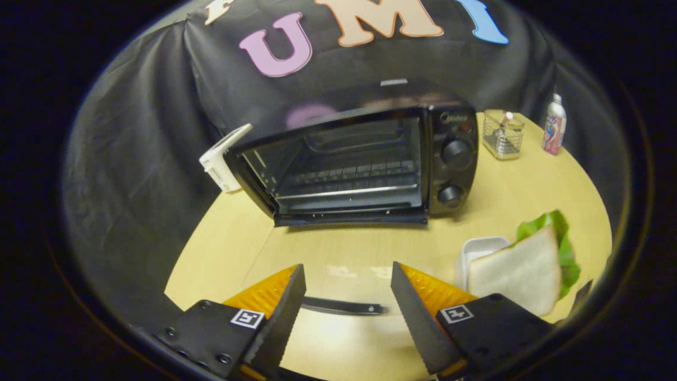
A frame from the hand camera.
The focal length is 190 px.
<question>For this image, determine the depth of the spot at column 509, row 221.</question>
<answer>22.2 centimetres</answer>
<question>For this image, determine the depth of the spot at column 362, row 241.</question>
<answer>29.1 centimetres</answer>
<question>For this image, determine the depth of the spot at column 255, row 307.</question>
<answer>7.8 centimetres</answer>
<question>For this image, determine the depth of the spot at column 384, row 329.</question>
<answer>17.0 centimetres</answer>
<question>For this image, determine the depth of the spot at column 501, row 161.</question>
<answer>32.9 centimetres</answer>
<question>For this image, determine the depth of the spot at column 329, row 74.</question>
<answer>56.2 centimetres</answer>
